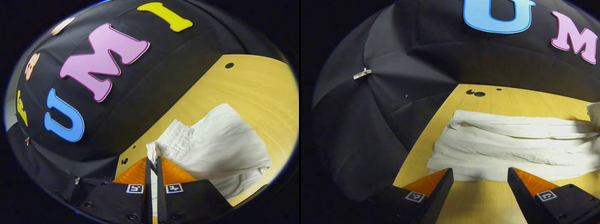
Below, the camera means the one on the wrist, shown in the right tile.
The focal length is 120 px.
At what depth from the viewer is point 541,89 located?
48.5 centimetres

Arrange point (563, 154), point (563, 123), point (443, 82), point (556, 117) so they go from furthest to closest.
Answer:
point (443, 82) > point (556, 117) > point (563, 123) > point (563, 154)

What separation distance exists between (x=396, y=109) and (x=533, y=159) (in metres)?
0.67

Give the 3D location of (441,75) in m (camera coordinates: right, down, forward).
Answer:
(-0.062, -0.244, 0.642)

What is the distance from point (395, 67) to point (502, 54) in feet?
1.79

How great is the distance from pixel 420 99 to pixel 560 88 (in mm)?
844

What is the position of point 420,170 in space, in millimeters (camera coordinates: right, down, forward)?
(-74, 139, 210)

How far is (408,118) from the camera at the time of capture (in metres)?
0.65

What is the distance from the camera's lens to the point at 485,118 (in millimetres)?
344

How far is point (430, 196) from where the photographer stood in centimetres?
7.0

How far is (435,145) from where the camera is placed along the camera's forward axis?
25.9 cm

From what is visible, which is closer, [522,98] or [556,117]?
[556,117]

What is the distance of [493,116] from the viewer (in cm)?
34.6

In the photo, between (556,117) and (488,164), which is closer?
(488,164)

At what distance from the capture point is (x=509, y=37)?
1.109 feet

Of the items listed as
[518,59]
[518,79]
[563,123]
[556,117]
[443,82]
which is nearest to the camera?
[563,123]

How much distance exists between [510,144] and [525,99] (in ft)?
1.14

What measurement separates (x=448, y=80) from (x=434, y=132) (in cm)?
45.1

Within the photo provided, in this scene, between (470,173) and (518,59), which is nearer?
(470,173)

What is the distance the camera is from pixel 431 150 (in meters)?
0.26

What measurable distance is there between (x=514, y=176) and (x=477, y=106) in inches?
13.89

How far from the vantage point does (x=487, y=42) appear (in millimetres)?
396

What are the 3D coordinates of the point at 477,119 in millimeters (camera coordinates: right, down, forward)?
(82, 27, 342)
